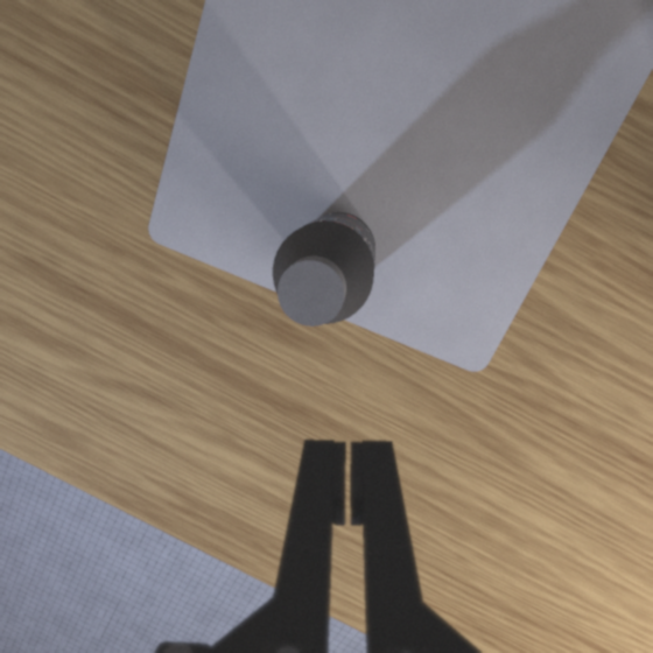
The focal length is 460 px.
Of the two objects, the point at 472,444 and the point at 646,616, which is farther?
the point at 646,616

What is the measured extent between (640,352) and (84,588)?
1.551 metres

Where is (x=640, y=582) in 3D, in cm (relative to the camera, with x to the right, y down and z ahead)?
(27.5, 22.4, 39.9)

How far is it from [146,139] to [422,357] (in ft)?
0.869

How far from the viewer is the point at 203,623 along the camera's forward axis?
131.6 cm

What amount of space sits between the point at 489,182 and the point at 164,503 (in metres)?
0.394

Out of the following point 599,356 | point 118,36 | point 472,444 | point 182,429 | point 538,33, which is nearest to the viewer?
point 538,33

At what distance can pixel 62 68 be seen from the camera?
32.6cm

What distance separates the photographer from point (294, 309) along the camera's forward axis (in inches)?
8.09

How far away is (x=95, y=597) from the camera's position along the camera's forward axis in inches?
52.51

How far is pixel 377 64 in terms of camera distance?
303mm

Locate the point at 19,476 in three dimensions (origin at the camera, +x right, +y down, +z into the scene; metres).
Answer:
(-0.829, 0.404, 1.231)

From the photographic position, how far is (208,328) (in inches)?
14.70

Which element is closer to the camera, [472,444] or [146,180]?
[146,180]

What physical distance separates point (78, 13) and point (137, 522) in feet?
4.044

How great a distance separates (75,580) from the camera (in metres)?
1.322

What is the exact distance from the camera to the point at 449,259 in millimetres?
335
